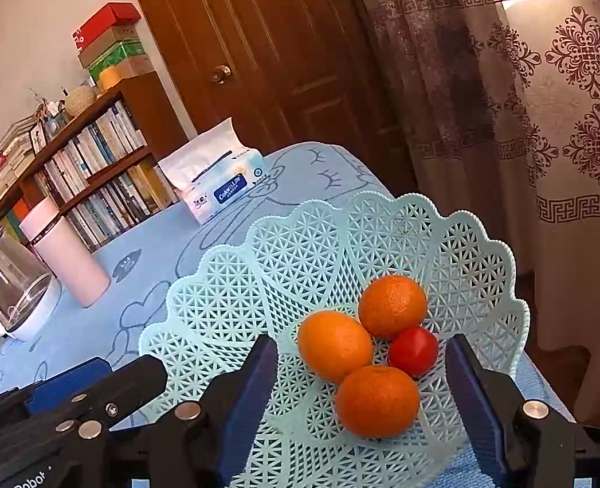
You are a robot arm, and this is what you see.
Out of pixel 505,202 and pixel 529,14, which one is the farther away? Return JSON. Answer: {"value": "pixel 505,202"}
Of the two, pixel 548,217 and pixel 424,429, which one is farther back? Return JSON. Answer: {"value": "pixel 548,217"}
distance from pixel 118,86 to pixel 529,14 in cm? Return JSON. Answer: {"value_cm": 117.6}
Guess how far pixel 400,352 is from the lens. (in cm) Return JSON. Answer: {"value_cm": 16.5}
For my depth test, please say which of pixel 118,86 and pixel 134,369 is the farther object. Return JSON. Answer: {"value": "pixel 118,86"}
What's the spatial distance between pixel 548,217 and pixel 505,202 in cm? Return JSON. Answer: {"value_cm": 33.4}
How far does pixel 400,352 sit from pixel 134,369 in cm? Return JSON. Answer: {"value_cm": 12.7}
